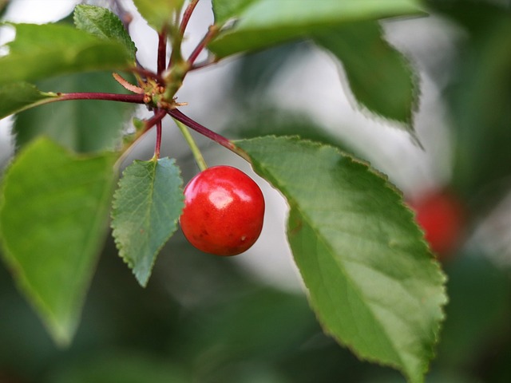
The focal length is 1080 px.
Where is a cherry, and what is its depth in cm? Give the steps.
Location: (222, 211)
Opposite edges: (221, 254), (223, 166)
Span in pixels = √((223 − 221)² + (254 − 166)²) = 88 px
Physical span ≈ 1.9 cm
Depth = focal length × physical span ÷ span in pixels = 1080 × 1.9 ÷ 88 = 23.3 cm
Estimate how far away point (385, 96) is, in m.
0.328
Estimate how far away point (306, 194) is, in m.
0.235
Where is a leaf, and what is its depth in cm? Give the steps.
Location: (145, 212)
Opposite edges: (139, 282), (158, 159)
Span in pixels = √((158 − 139)² + (282 − 159)²) = 124 px
Physical span ≈ 2.5 cm
Depth = focal length × physical span ÷ span in pixels = 1080 × 2.5 ÷ 124 = 21.8 cm
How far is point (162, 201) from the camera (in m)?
0.218
